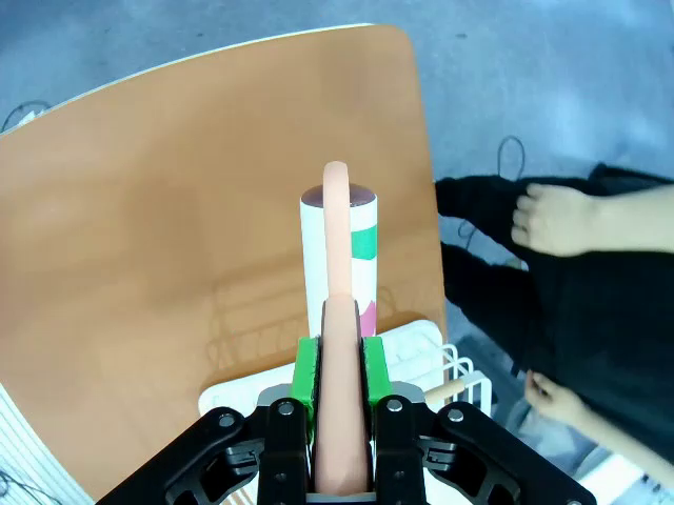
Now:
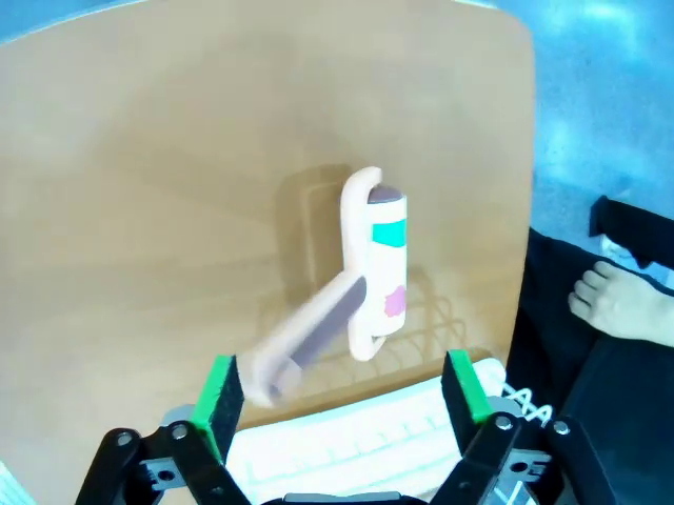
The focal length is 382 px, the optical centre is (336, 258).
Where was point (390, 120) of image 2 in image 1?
[286, 139]
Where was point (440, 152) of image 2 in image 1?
[334, 155]
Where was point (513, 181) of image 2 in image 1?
[411, 167]
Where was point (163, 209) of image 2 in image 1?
[137, 225]
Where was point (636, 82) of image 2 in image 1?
[621, 48]
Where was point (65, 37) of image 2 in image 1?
[56, 119]
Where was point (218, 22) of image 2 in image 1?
[152, 94]
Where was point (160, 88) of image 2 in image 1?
[123, 146]
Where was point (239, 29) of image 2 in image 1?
[167, 97]
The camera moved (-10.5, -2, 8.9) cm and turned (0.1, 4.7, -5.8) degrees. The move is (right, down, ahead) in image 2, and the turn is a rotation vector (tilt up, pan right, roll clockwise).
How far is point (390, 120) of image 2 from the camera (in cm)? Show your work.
In image 1: (286, 139)
Lens distortion: too large to triangulate
Depth ≈ 26.3 cm
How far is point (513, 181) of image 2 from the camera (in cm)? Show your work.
In image 1: (411, 167)
Lens distortion: too large to triangulate
Depth ≈ 32.0 cm
